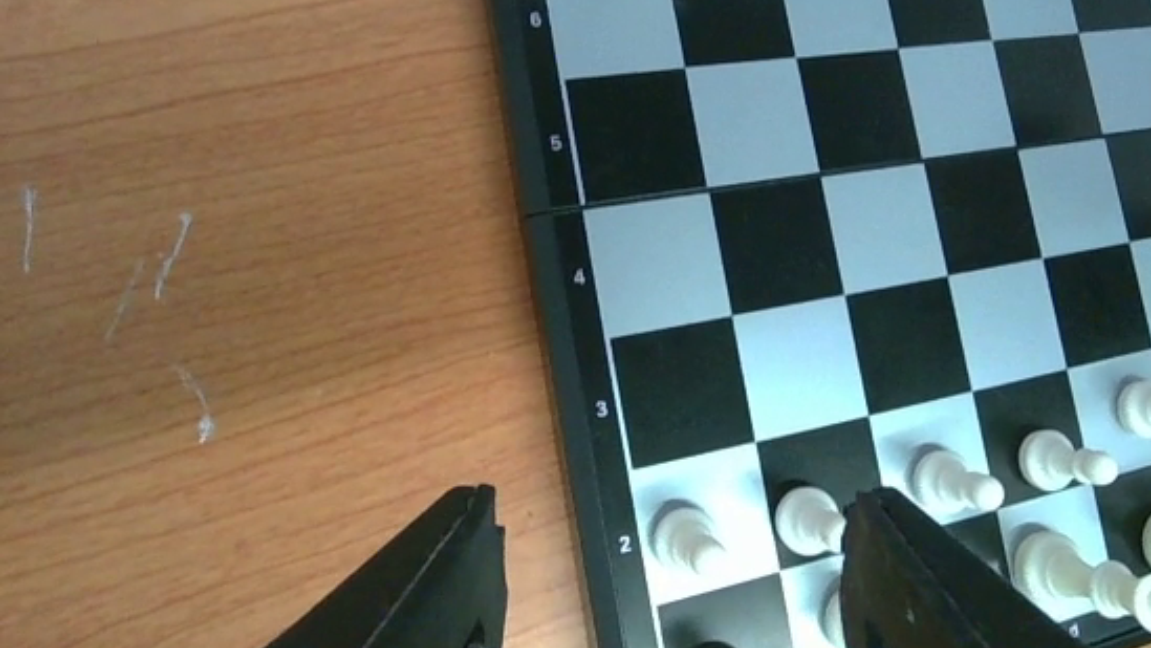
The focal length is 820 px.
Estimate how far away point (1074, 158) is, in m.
0.239
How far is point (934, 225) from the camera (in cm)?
22.4
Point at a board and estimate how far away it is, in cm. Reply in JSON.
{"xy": [883, 185], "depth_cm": 22.1}
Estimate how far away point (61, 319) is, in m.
0.182
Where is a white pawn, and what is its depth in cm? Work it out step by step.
Position in the image: (1051, 460)
Endpoints: (1019, 461), (1116, 461)
Span in the image = 1116 - 1019 = 97 px
True span ≈ 2.4 cm
Depth = focal length * true span / span in the image = 820 * 2.4 / 97 = 20.3 cm
